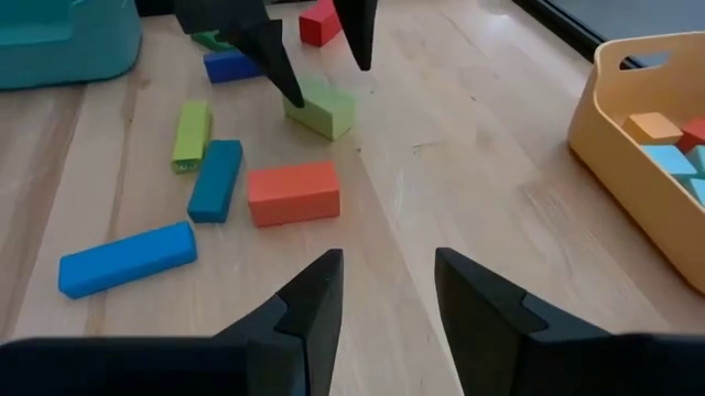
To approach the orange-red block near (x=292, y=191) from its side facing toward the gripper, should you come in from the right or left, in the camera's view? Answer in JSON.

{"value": "right"}

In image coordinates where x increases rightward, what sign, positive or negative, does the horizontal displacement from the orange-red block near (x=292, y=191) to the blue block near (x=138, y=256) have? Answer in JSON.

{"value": "negative"}

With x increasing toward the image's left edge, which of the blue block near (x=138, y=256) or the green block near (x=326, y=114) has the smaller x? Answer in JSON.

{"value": "the green block"}

